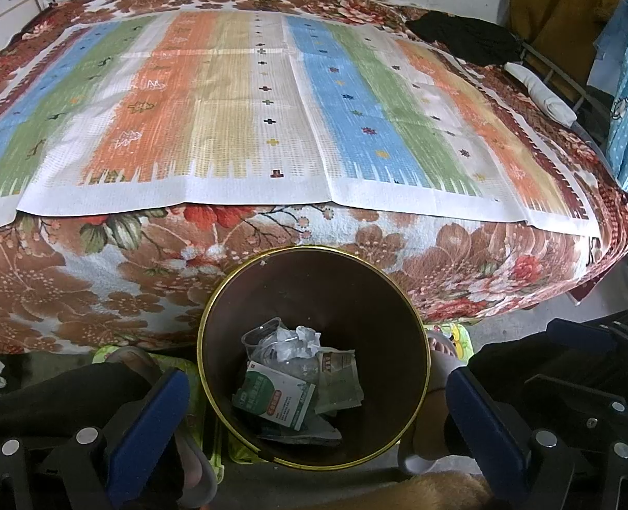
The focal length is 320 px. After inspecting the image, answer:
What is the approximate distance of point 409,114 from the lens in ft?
1.718

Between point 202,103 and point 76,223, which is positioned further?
point 202,103

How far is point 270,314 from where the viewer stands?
450 millimetres

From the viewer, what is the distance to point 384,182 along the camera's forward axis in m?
0.371

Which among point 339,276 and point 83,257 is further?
point 339,276

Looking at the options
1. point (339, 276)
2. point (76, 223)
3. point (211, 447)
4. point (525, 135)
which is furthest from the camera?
point (525, 135)

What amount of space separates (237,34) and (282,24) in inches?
6.89

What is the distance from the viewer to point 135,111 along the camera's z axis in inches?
14.67

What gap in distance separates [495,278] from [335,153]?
365 millimetres

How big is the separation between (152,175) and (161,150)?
0.045 m

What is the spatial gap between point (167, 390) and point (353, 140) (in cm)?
38.8

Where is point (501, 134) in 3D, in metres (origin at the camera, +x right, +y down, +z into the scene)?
(0.425, -0.285, 0.600)

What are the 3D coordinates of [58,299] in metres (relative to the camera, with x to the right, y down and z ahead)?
(-0.357, 0.051, 0.336)

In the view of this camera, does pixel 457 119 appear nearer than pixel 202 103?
No

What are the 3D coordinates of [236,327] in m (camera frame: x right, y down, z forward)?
(-0.103, 0.095, 0.406)

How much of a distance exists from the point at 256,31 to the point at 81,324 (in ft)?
2.470

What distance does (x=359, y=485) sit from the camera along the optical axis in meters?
0.640

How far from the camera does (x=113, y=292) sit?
0.356m

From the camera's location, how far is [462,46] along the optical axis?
100.9 cm

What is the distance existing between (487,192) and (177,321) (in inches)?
20.44

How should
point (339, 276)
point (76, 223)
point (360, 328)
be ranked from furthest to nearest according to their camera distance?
point (360, 328) > point (339, 276) > point (76, 223)

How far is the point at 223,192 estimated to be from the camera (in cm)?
31.4

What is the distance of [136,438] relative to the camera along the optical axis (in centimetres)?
6.5
